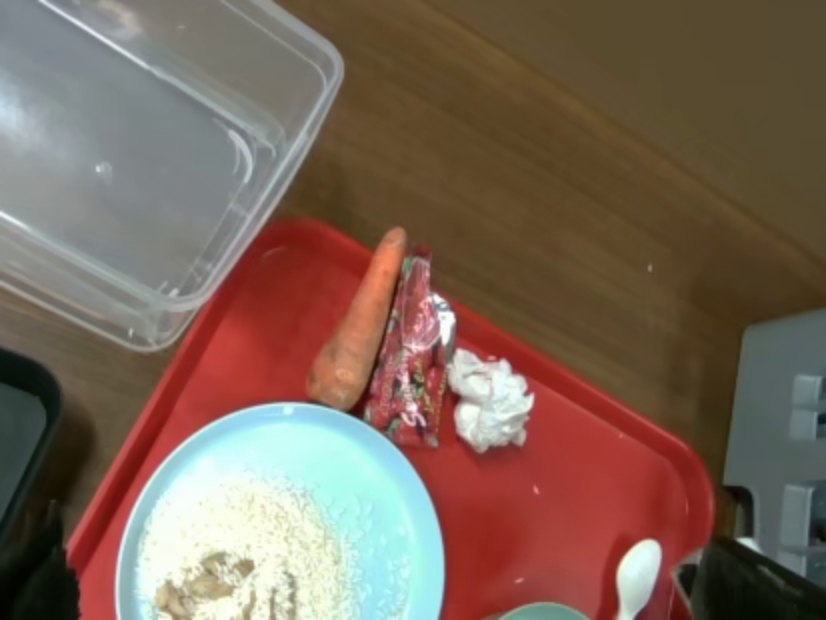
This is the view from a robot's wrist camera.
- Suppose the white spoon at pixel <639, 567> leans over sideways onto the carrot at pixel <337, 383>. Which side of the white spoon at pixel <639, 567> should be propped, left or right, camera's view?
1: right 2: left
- 2
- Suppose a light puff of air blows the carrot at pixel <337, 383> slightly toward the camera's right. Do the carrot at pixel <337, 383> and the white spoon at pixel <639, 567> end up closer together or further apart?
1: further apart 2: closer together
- 2
